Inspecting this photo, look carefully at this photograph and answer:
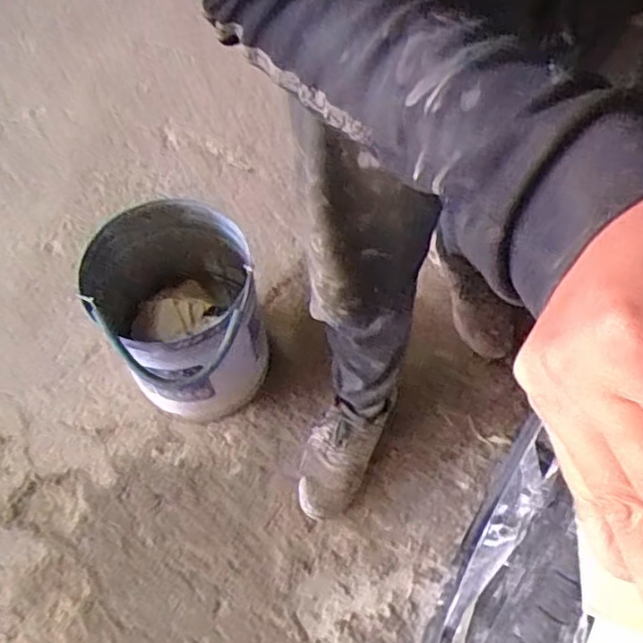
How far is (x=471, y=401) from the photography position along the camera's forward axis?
1285 millimetres

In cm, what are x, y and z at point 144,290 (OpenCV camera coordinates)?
(-31.5, -5.5, 117.2)

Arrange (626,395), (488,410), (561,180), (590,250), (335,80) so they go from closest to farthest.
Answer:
(626,395)
(590,250)
(561,180)
(335,80)
(488,410)

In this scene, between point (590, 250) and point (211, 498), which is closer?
point (590, 250)

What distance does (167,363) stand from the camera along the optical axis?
104.1 cm

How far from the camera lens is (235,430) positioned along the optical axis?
4.181 feet

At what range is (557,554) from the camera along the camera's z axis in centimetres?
50.6

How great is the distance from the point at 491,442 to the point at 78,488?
2.573ft

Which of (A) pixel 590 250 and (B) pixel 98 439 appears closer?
(A) pixel 590 250

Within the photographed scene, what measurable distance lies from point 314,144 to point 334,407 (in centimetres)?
61.3

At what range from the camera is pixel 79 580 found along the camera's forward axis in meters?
1.154

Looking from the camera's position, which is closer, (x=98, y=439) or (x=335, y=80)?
(x=335, y=80)

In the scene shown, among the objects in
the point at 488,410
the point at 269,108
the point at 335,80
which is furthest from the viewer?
the point at 269,108

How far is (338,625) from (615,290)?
1.059 metres

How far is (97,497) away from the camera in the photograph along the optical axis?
1.230 meters

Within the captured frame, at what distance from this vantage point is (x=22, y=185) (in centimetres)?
161.2

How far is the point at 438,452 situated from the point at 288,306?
44.0cm

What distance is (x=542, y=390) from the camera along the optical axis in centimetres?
21.6

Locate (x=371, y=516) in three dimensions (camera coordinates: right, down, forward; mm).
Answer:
(90, 351, 1188)

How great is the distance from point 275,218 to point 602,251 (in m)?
1.365

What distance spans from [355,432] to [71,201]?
91.6cm

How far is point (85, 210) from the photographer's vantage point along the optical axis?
1.565m

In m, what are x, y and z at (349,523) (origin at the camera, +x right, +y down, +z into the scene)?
(0.051, 0.363, 1.185)
